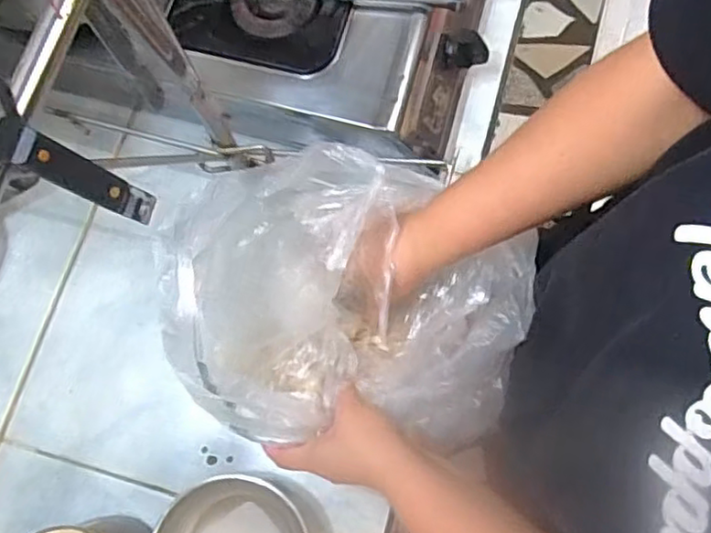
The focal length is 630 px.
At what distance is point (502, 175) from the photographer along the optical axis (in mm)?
431

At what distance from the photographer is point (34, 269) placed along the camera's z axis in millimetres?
683

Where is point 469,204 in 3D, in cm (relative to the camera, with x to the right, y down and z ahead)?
(8.2, -4.4, 45.0)

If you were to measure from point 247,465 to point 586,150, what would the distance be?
0.45 metres

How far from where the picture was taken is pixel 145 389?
65.7cm

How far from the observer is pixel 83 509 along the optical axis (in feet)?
2.08

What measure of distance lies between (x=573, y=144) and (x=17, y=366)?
0.59m

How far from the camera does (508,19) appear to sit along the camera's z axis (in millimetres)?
736

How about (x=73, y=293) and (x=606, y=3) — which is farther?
(x=606, y=3)

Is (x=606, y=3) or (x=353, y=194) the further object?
(x=606, y=3)

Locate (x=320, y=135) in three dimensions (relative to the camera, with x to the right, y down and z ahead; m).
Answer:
(-0.036, -0.137, 0.662)

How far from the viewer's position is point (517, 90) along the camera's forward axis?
4.985 ft

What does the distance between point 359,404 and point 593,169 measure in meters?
0.27

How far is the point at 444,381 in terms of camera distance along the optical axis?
1.633 ft

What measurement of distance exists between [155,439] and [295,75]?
389mm

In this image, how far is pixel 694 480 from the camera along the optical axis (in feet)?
0.79

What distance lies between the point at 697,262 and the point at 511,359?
279mm

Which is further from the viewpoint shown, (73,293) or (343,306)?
(73,293)

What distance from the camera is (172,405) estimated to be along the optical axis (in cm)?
65.2

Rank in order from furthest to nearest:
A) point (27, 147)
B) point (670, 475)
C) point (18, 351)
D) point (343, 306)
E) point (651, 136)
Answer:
point (18, 351) → point (343, 306) → point (651, 136) → point (27, 147) → point (670, 475)

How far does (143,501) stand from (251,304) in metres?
0.28

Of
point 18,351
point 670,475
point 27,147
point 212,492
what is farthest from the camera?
point 18,351

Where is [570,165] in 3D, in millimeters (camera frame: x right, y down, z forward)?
(139, -65, 404)
